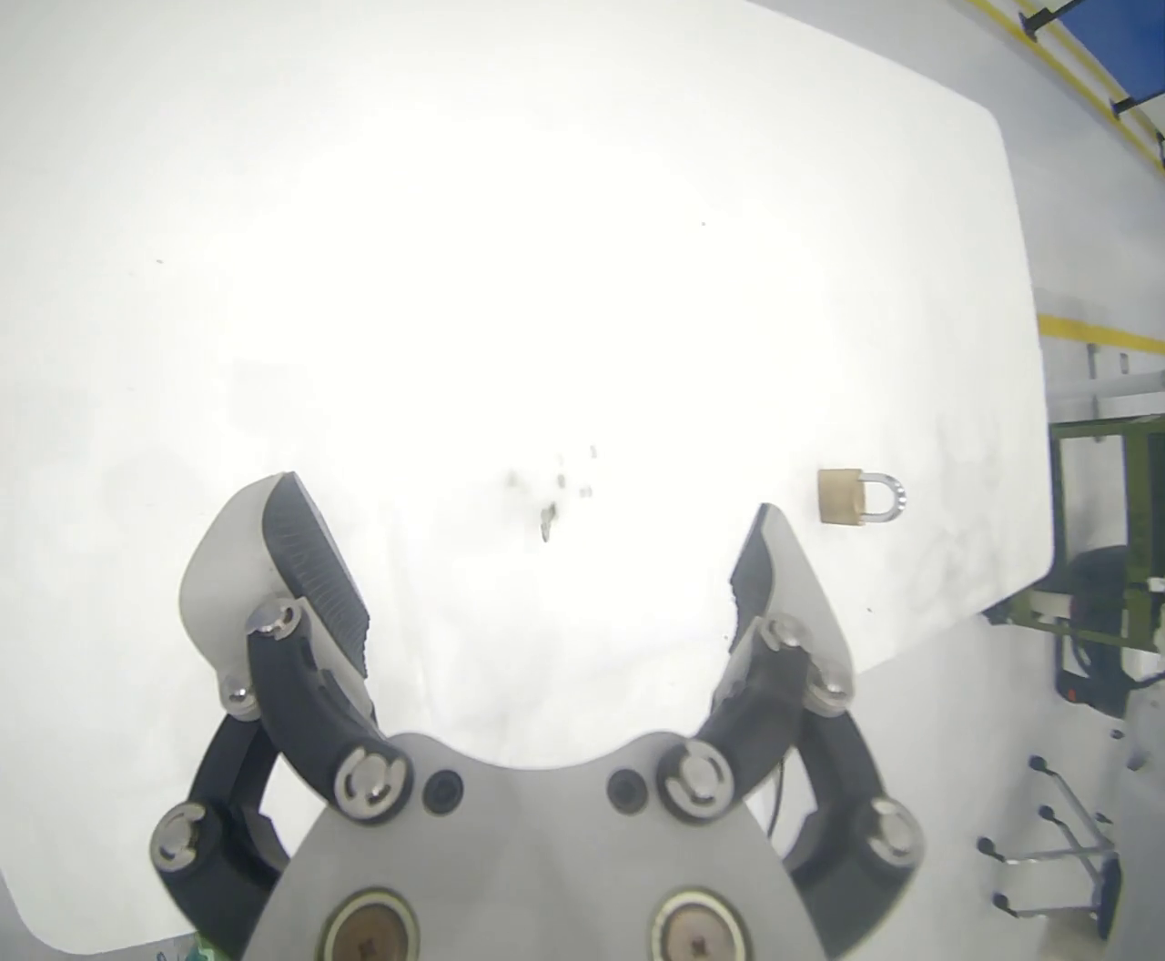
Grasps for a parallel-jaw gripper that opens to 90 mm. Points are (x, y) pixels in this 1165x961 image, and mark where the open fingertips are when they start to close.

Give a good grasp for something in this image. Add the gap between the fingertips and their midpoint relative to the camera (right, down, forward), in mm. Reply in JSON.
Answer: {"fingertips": [[818, 521], [867, 483]], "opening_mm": 66, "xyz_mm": [235, 13, 341]}

